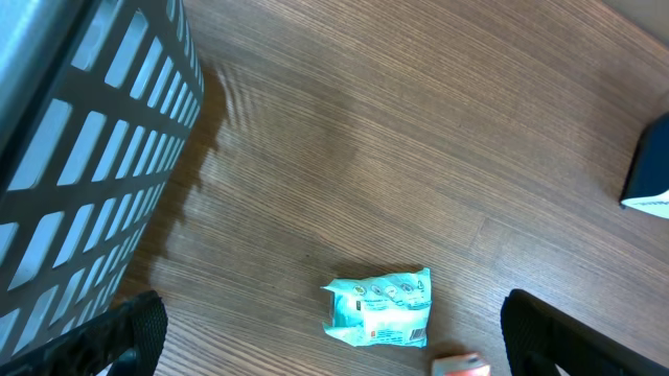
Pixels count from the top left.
image from the wrist: is it up or down to get on the teal packet
[A] down
[B] up
A

Distance of the teal packet from the lens?
[A] 44.5 inches
[B] 29.1 inches
[C] 12.4 inches
[D] 19.0 inches
C

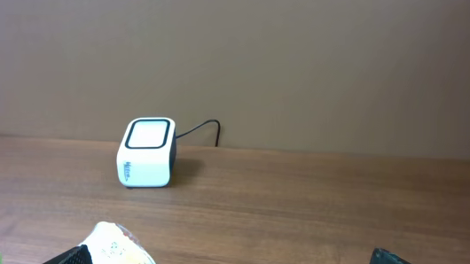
Distance of the white scanner box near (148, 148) from the lens?
[A] 13.3 inches
[B] 9.2 inches
[C] 19.2 inches
[D] 6.4 inches
C

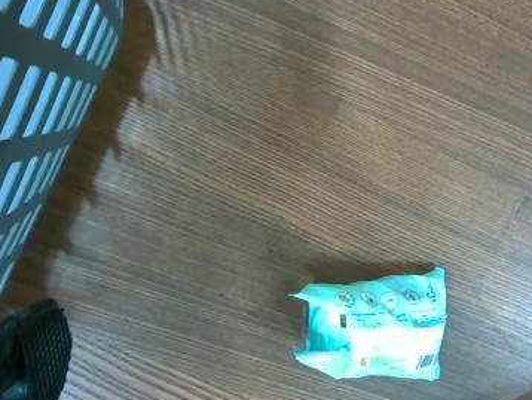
Distance of the teal packet from the lens?
[A] 8.7 inches
[B] 12.2 inches
B

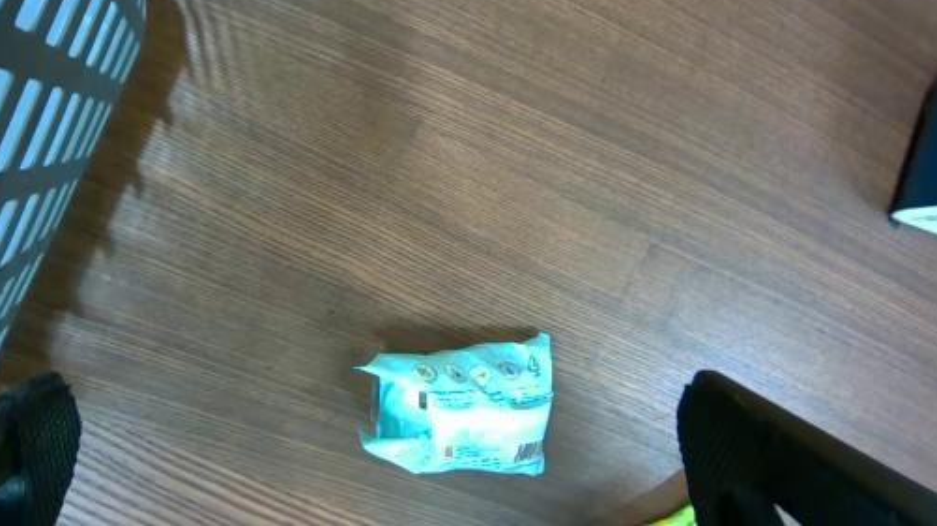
Distance of the teal packet from the lens?
[A] 7.2 inches
[B] 21.0 inches
[C] 12.2 inches
C

